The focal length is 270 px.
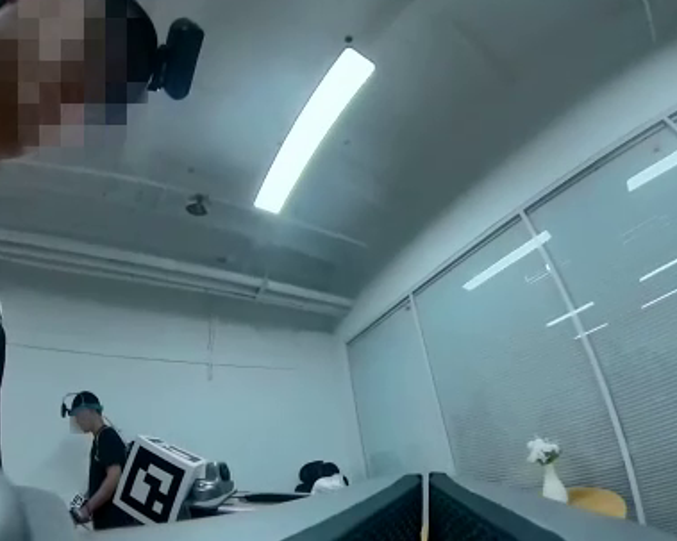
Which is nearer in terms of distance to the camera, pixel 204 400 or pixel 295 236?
pixel 204 400

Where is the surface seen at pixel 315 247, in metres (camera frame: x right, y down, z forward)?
(-0.252, -0.252, 3.082)

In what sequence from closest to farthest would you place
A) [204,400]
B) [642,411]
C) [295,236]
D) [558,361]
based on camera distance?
[642,411]
[558,361]
[204,400]
[295,236]

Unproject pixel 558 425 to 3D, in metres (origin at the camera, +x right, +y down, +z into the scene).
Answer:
(1.091, 0.760, 0.906)

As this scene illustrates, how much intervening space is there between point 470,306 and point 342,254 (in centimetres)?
178.0

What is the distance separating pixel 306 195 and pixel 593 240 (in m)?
2.541

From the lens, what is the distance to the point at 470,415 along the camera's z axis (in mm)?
1385

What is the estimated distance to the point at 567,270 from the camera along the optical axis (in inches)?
44.96

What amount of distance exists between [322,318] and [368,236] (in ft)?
3.520

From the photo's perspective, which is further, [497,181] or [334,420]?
[334,420]

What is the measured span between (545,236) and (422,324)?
1.102 meters

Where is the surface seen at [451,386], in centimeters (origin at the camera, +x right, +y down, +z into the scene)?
(73.7, 77.4, 158.9)

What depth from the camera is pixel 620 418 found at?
651mm

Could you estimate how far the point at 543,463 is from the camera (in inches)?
25.75

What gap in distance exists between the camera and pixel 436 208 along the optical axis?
2.217 meters

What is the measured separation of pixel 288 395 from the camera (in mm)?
2458

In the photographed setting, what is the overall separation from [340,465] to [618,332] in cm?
248.8

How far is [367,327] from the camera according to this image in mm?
2607

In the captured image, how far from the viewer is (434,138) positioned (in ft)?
8.021

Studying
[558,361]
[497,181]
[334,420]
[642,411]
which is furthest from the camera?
[334,420]

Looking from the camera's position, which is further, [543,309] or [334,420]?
[334,420]

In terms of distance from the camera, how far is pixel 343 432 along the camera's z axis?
93.58 inches

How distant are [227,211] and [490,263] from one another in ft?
7.960
